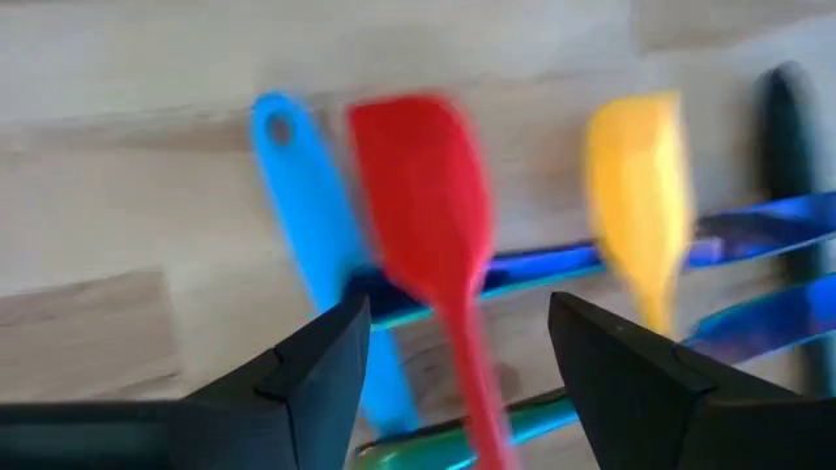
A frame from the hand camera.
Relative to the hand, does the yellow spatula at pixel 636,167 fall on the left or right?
Right.
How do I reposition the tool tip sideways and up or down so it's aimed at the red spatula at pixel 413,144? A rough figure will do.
Left: 14 mm and up: 36 mm.
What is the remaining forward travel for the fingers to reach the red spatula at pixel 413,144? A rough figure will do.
37 mm.
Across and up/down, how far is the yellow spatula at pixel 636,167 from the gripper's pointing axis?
Right: 62 mm and up: 26 mm.
